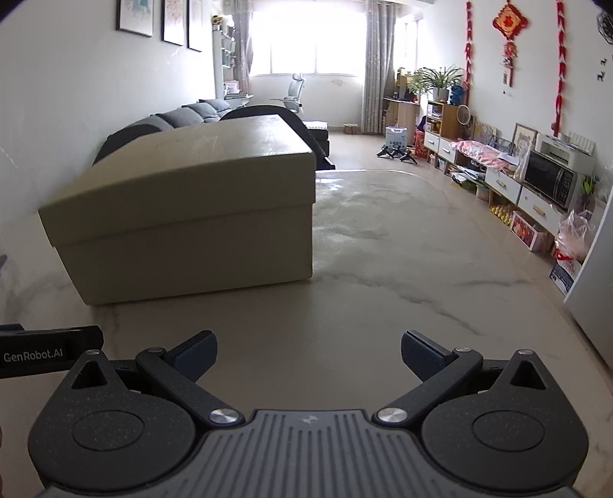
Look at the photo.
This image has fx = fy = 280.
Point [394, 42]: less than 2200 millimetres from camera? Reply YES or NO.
NO
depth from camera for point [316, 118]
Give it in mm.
Maybe 4304 millimetres.
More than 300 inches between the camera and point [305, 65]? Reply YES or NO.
NO
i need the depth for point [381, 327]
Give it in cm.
Its depth is about 22.1 centimetres.
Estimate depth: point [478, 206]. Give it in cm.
The depth is 219.6 centimetres.
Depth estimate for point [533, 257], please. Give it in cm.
About 158.2 centimetres from the camera.
